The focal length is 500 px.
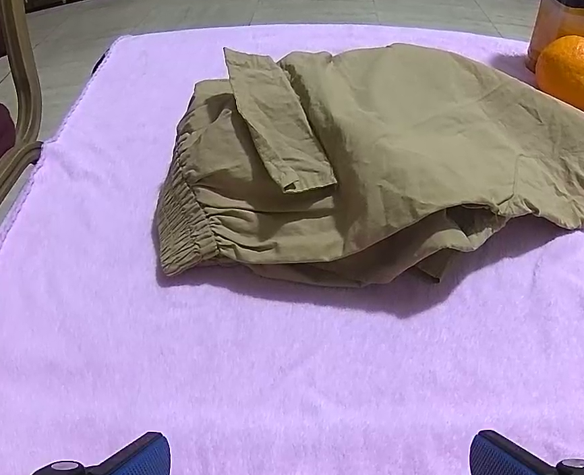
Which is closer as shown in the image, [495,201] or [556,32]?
[495,201]

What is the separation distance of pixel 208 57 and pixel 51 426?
478mm

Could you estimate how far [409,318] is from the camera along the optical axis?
1.045 ft

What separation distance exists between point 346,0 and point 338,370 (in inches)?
73.29

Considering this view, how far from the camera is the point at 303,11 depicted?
174.5cm

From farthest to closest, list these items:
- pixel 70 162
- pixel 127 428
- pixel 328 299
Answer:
pixel 70 162
pixel 328 299
pixel 127 428

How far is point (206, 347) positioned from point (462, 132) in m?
0.25

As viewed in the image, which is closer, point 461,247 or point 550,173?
point 461,247

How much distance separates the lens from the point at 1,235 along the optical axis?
0.39m

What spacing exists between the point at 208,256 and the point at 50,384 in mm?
137

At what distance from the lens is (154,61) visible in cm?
60.6

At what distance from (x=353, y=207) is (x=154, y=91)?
0.34 meters

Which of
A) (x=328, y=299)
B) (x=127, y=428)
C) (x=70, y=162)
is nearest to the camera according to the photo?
(x=127, y=428)

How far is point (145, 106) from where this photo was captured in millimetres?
523

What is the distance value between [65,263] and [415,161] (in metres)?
0.27

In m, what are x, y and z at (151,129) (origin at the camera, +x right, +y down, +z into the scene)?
(-0.142, -0.112, 0.489)

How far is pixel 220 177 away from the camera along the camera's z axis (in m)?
0.34

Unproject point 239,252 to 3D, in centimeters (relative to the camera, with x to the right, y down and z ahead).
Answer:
(-3.4, 1.0, 32.7)

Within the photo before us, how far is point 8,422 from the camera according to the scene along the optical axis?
270mm

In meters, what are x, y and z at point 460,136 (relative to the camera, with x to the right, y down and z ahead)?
(0.128, -0.081, 0.368)

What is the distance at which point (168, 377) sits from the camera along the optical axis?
294mm

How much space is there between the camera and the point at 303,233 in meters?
0.33

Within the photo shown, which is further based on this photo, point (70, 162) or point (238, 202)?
point (70, 162)
